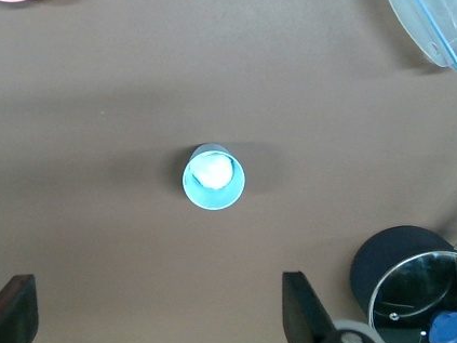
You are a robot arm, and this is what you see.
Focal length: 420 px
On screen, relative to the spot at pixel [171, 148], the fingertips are lower.
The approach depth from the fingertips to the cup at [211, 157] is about 15.9 in.
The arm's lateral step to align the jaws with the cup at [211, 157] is 1.8 in to the right.
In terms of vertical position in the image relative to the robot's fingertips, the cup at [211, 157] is further up.
